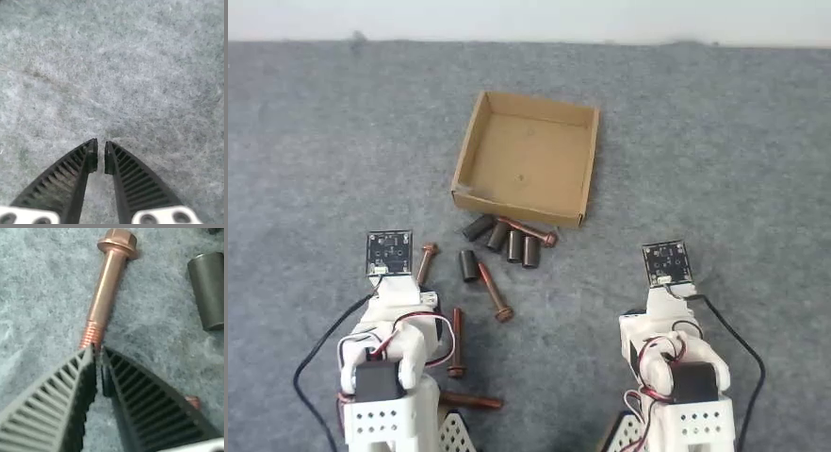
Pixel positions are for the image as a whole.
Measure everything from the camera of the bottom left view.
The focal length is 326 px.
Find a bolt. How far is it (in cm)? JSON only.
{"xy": [106, 290], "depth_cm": 14.0}
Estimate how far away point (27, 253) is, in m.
0.15
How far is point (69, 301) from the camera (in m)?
0.15
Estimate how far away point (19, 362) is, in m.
0.14
